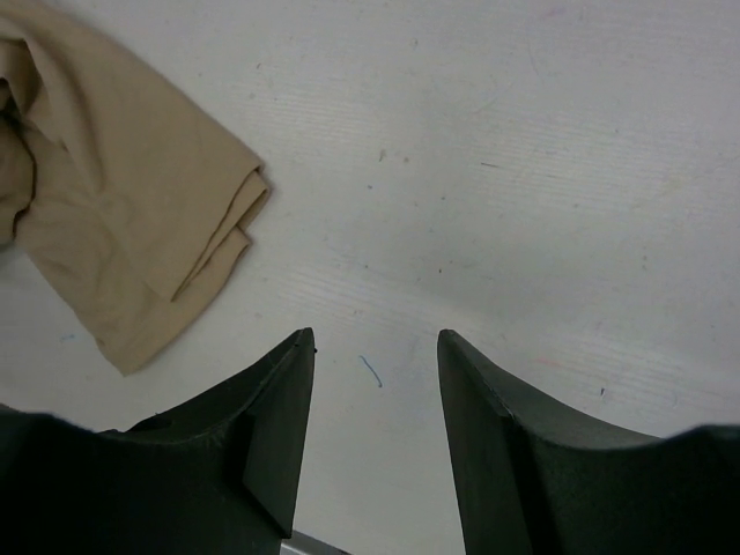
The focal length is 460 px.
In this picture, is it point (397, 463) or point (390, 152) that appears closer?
point (390, 152)

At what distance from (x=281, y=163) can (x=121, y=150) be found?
4.65 inches

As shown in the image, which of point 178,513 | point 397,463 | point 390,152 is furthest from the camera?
point 397,463

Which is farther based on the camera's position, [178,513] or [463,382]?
[463,382]

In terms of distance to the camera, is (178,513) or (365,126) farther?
(365,126)

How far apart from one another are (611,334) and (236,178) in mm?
244

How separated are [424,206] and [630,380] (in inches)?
5.94

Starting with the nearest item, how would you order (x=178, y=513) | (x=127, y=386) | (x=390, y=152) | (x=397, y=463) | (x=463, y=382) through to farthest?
1. (x=178, y=513)
2. (x=463, y=382)
3. (x=390, y=152)
4. (x=397, y=463)
5. (x=127, y=386)

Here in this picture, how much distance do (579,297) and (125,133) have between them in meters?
0.31

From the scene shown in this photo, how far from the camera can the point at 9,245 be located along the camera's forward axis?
37.0 centimetres

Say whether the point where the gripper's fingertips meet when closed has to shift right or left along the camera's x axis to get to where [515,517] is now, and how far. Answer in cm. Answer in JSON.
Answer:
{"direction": "right", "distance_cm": 2.2}

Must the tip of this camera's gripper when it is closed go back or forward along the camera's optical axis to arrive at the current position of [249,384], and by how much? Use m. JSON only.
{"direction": "back", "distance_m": 0.053}

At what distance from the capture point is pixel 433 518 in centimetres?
29.3

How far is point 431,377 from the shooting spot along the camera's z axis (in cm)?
28.1

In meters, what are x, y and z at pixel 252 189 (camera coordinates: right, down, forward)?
(-0.081, -0.061, 0.290)

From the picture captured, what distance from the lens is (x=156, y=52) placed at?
307mm

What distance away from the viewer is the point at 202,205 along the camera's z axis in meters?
0.30

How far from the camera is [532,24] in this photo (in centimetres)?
24.0

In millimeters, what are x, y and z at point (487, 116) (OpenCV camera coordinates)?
(60, -94, 252)

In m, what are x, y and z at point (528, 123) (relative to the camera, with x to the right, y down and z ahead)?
(0.082, -0.088, 0.247)

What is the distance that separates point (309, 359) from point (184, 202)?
0.708ft

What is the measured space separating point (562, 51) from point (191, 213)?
24.5cm

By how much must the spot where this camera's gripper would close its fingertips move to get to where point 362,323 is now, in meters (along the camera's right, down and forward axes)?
(-0.009, 0.006, 0.140)

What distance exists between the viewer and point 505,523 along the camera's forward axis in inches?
2.84

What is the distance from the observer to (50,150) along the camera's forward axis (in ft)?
1.10

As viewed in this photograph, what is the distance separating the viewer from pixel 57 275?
33.9 centimetres

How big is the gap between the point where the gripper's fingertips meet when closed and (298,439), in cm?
4.1
